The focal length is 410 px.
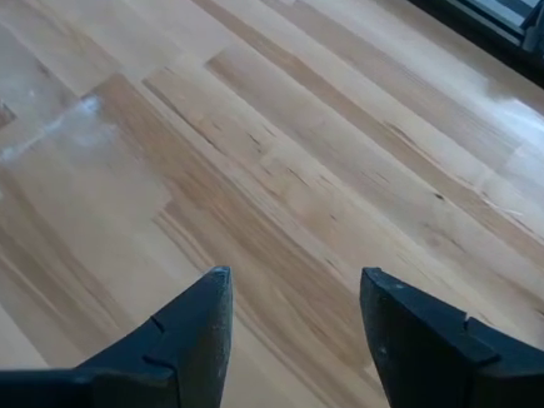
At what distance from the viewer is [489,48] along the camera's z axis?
353mm

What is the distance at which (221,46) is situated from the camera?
342mm

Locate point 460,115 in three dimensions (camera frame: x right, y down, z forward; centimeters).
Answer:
(15.0, -7.0, 32.7)

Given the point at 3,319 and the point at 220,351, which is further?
the point at 3,319

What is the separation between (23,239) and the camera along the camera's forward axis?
0.268 m

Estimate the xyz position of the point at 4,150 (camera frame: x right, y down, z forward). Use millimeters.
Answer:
(-198, -39, 293)

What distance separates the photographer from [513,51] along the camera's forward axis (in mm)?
342

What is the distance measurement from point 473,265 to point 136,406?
11.00 inches

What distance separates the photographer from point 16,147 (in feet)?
0.968

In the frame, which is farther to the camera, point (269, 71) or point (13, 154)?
point (269, 71)

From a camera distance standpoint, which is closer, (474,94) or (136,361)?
(136,361)

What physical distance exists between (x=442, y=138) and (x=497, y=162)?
4.4 cm

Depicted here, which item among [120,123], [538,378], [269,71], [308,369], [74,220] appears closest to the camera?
[538,378]

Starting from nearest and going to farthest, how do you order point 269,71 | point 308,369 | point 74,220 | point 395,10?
1. point 308,369
2. point 74,220
3. point 269,71
4. point 395,10

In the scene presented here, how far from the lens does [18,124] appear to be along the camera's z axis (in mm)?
303

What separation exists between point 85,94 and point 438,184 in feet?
0.917

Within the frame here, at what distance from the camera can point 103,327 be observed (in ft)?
0.818

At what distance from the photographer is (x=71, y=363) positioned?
0.787ft

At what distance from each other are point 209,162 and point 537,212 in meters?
0.242

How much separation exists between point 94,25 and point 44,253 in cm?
20.2

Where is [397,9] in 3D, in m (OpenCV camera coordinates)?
(0.112, -0.175, 0.369)

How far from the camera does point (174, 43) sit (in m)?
0.341

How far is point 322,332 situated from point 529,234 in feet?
0.544
